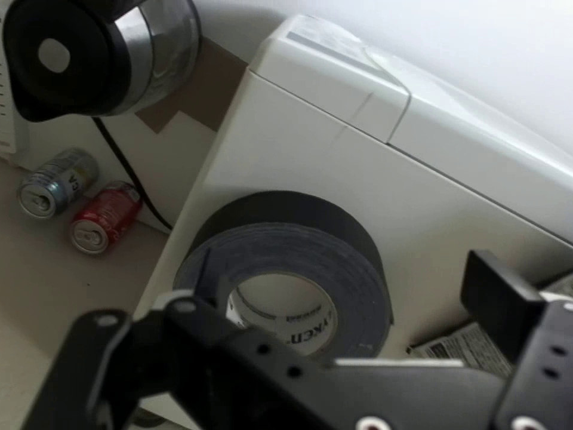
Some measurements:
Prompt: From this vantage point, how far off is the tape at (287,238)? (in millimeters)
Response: 277

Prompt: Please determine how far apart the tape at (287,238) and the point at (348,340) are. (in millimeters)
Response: 91

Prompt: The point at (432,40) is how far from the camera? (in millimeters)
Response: 547

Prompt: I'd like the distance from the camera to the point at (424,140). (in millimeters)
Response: 292

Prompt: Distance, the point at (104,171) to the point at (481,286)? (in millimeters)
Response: 619

